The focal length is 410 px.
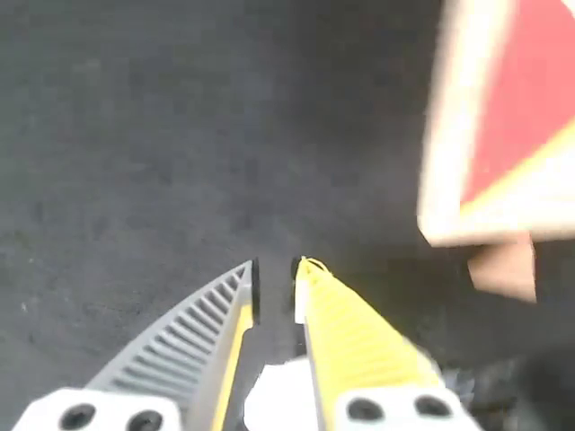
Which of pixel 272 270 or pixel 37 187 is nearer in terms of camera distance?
pixel 37 187

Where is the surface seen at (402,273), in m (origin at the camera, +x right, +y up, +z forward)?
(0.057, -0.029, 0.189)

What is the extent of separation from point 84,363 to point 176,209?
115mm

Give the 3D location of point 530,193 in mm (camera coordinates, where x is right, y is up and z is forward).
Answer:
(100, 7, 163)

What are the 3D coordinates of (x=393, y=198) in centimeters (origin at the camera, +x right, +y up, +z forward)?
(4.7, 0.5, 16.6)

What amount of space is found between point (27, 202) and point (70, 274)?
39 mm

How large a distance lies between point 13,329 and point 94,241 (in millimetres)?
77

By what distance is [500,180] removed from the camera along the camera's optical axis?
15.9cm

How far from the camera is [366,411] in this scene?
0.235 ft

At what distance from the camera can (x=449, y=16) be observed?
129mm

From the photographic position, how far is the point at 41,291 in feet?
0.621

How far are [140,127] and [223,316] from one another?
0.080m

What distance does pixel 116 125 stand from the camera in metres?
0.146

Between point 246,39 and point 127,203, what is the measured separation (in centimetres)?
7.9

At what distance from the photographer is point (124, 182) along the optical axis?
15.8 centimetres

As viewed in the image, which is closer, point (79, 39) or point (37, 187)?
point (79, 39)

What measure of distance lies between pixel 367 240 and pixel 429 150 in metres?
0.046

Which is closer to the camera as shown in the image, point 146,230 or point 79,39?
point 79,39

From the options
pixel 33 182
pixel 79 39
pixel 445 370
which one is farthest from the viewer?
pixel 445 370

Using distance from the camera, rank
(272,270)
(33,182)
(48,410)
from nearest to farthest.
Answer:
(48,410)
(33,182)
(272,270)

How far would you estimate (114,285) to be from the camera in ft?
0.618

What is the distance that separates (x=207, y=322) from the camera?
0.098 metres

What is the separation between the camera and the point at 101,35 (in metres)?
0.129
